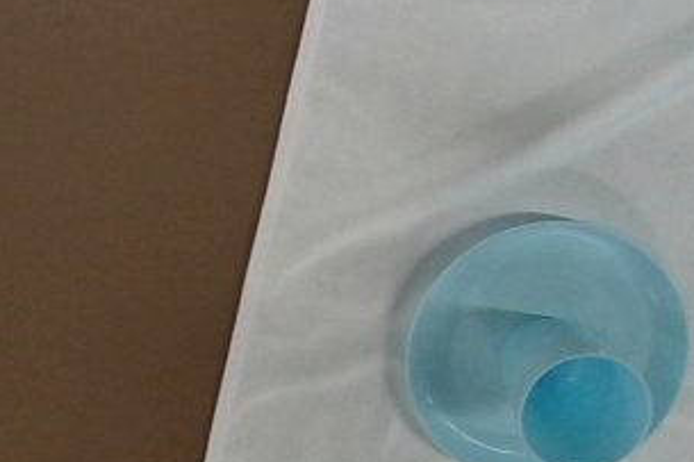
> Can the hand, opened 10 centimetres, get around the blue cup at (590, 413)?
Yes
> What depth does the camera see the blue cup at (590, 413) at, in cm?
53.9 centimetres
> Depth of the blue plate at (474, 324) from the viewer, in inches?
22.9 inches
